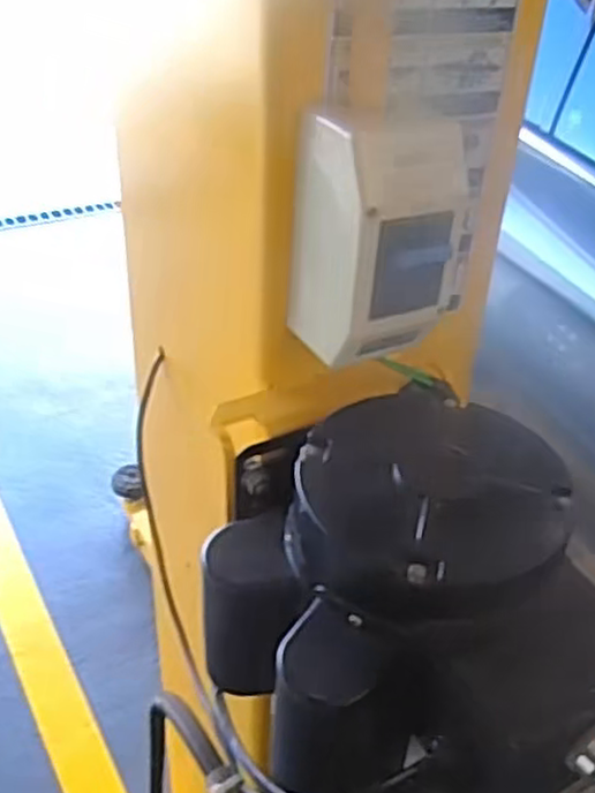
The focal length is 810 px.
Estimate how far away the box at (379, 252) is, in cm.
46.2
